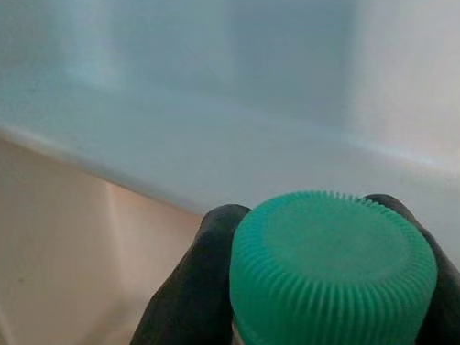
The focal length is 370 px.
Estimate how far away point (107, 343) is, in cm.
31.4
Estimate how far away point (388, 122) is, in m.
0.138
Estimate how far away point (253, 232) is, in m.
0.064
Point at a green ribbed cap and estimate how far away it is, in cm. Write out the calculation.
Position in the image: (348, 244)
Edges: (230, 278), (427, 306)
Size in the image = sqrt((427 - 230)^2 + (306 - 278)^2) = 199 px
Real size: about 3.2 cm
Depth = focal length * real size / size in the image = 370 * 3.2 / 199 = 5.9 cm
